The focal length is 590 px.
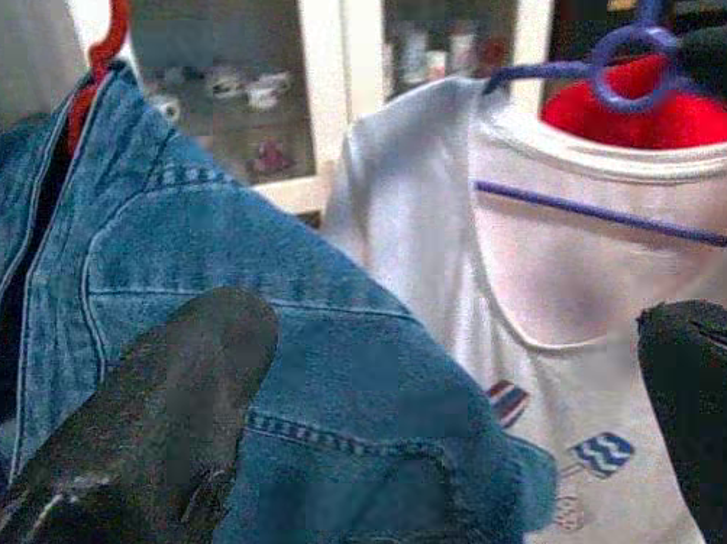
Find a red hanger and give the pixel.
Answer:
(118,23)

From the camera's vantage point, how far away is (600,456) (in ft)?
1.278

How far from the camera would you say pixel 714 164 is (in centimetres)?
30.3

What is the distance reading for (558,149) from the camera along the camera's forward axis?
340 millimetres

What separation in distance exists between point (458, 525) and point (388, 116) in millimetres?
252

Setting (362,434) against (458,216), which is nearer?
(362,434)

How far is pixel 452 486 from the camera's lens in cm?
26.8

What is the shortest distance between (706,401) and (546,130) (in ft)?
0.949

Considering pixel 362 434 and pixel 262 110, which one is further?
pixel 262 110

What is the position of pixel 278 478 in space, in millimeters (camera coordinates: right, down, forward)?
(-38, 95, 272)

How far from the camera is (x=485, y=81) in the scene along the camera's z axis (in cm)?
34.9

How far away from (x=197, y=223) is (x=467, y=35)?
87.2 cm

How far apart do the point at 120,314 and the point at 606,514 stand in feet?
1.188

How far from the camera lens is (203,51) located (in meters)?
0.863

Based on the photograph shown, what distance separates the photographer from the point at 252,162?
98.5cm

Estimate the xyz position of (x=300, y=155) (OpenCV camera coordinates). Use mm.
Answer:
(-102, -194, 984)

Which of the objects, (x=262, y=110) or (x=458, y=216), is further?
(x=262, y=110)

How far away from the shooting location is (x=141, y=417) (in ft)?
0.223
